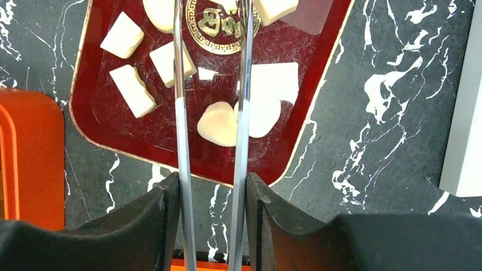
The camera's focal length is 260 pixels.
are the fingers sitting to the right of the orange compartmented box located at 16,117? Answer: Yes
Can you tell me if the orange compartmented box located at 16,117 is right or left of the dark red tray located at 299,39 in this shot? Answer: Left
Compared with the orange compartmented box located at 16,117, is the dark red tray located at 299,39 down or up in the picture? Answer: Up
